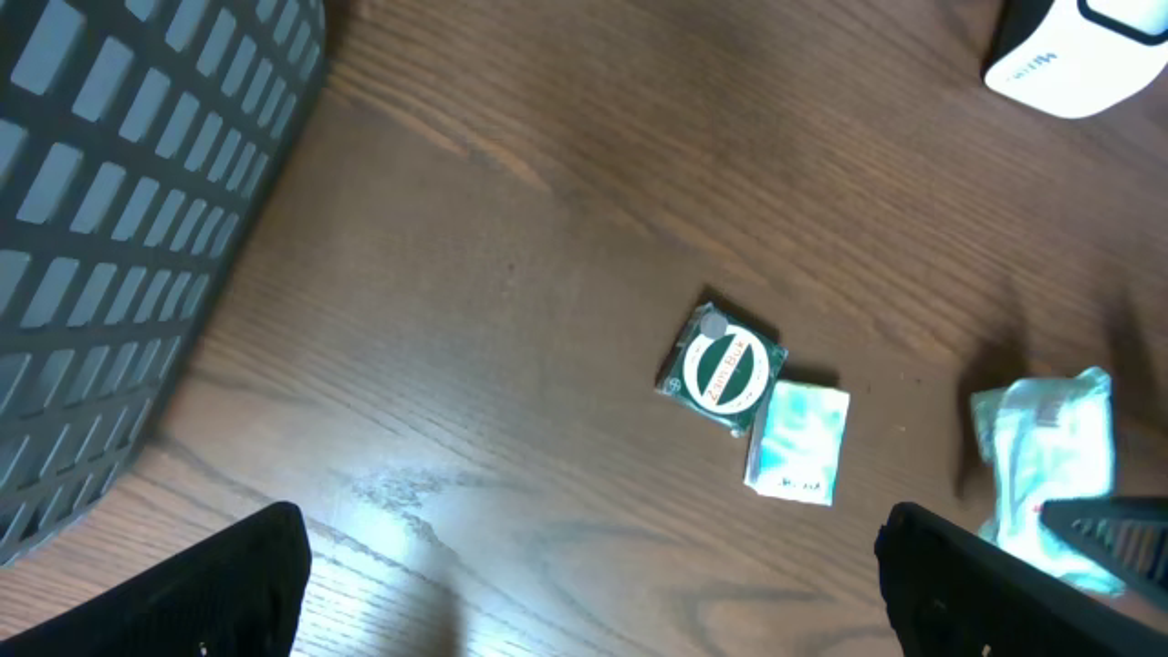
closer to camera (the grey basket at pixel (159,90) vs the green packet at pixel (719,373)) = grey basket
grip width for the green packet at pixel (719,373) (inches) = 2.6
